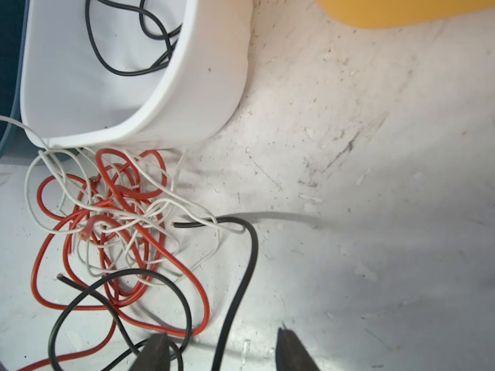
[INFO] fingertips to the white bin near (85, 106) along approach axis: 165 mm.
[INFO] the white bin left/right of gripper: Left.
